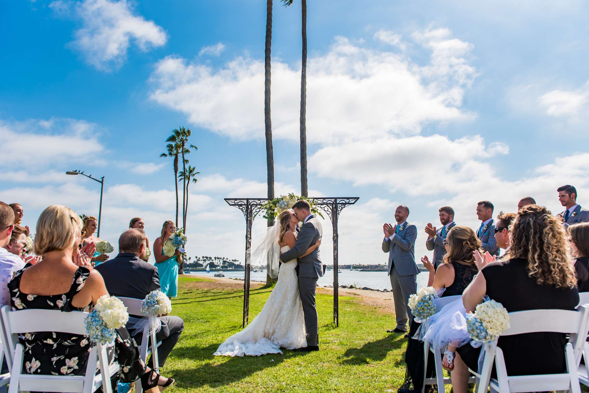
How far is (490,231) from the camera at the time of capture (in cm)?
592

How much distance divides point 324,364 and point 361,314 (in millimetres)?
4698

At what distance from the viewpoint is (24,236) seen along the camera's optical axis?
14.9 ft

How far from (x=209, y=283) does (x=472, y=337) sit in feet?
68.6

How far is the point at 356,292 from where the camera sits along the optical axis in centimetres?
1722

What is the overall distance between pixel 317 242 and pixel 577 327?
13.3ft

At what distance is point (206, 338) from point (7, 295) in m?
4.19

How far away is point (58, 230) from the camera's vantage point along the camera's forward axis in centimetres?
271

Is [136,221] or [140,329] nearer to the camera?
[140,329]

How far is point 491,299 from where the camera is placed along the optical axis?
2.49 meters

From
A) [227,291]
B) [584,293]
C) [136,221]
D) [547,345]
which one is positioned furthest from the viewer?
[227,291]

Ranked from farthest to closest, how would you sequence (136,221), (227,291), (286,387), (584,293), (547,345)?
(227,291), (136,221), (286,387), (584,293), (547,345)

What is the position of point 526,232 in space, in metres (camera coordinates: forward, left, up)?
(2.64, -1.63, -0.25)

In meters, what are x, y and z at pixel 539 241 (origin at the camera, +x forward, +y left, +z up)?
(2.58, -1.68, -0.31)

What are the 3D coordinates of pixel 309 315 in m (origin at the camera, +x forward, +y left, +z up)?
(5.90, -0.24, -1.87)

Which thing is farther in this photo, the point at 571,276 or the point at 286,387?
the point at 286,387

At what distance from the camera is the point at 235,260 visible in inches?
2391

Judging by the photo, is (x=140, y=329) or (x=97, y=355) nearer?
(x=97, y=355)

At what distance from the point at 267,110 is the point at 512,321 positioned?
13.5 m

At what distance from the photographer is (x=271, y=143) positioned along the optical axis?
14.9m

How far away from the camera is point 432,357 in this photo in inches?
147

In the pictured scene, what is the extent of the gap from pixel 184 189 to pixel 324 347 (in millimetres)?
32187

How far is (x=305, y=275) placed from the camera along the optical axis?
6086 mm
